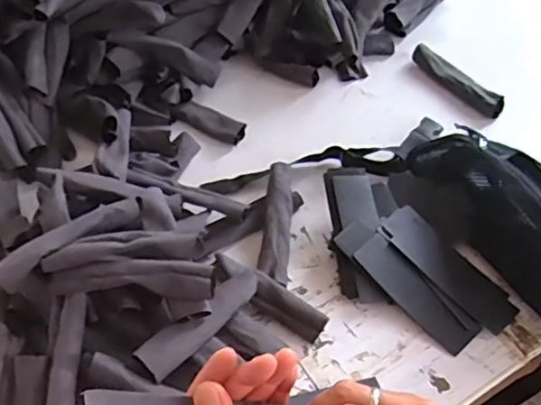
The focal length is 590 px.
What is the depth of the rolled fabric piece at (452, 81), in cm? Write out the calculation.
Endpoints: (412, 53), (502, 112)
Real size ≈ 14.7 cm
Apparent size = √((502 − 412)² + (112 − 53)²) = 108 px
Depth = focal length × real size / apparent size = 590 × 14.7 / 108 = 80.3 cm
